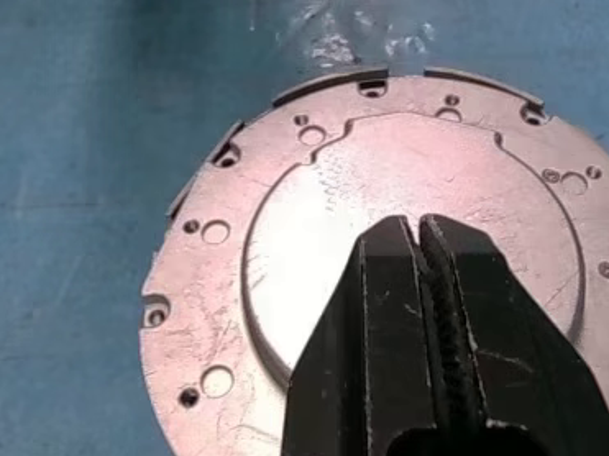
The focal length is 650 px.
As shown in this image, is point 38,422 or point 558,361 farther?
point 38,422

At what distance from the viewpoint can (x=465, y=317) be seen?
6.9 cm

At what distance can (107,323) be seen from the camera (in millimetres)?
159

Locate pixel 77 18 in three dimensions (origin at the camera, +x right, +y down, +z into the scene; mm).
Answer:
(-79, -73, 226)

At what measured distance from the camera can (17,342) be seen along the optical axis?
160 mm

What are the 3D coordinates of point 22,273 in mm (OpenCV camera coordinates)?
(-72, 11, 170)

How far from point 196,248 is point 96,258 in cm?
6.2

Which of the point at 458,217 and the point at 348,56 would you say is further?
the point at 348,56

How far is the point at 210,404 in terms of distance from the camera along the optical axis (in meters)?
0.103

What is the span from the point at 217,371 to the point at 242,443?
0.012 meters

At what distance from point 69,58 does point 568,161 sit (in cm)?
16.5

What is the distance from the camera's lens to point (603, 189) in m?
0.117

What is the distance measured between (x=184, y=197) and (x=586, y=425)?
85 mm

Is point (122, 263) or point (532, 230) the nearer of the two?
point (532, 230)

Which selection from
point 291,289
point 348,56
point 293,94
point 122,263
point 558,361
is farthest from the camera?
point 348,56

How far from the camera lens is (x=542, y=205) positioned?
0.110 meters

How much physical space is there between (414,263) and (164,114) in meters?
0.128

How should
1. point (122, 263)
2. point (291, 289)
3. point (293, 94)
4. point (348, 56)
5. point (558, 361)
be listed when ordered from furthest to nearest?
point (348, 56)
point (122, 263)
point (293, 94)
point (291, 289)
point (558, 361)

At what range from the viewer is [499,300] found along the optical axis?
0.072 m

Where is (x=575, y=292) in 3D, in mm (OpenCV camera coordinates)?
(42, 10, 100)

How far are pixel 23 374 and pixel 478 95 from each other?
4.74 inches

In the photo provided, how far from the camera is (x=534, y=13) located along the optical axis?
0.198m

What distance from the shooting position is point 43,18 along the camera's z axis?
8.98 inches
